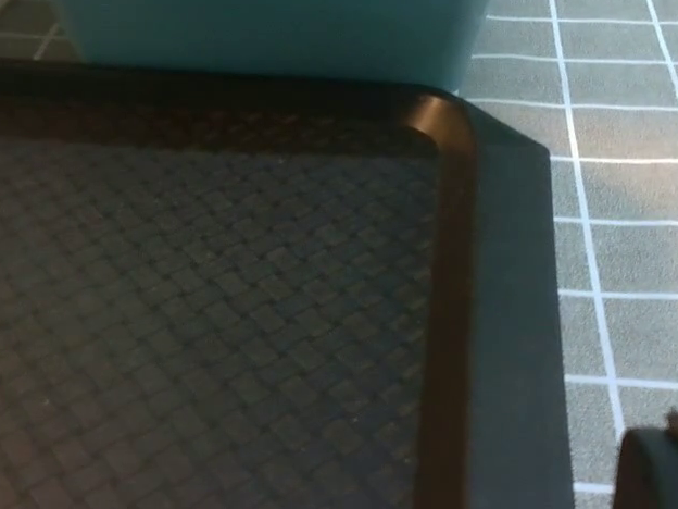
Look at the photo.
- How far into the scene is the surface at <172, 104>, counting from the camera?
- 411 mm
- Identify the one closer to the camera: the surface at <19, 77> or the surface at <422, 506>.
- The surface at <422, 506>
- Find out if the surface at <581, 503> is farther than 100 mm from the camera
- Yep
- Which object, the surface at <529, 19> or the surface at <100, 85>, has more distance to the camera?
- The surface at <529, 19>
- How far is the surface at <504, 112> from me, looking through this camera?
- 415 mm
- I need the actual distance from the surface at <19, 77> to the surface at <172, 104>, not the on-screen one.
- 66 mm
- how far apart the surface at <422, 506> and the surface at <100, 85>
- 239 mm
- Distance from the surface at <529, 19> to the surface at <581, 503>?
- 279 mm
